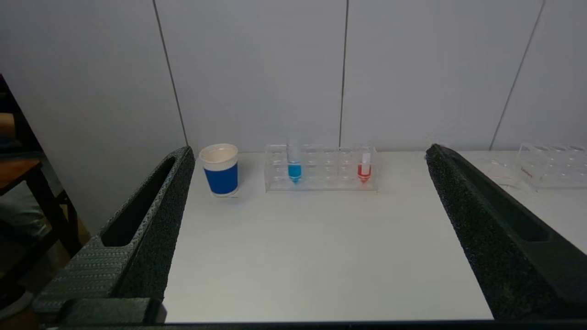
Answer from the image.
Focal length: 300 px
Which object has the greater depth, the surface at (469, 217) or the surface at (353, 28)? surface at (353, 28)
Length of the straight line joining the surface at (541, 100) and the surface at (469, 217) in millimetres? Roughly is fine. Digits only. 812
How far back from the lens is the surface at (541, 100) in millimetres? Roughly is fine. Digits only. 686
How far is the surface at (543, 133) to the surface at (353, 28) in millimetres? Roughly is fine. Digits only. 554
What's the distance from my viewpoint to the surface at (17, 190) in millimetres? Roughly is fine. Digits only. 906
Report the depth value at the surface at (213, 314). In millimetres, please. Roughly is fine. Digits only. 404
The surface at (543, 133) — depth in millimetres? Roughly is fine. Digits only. 733
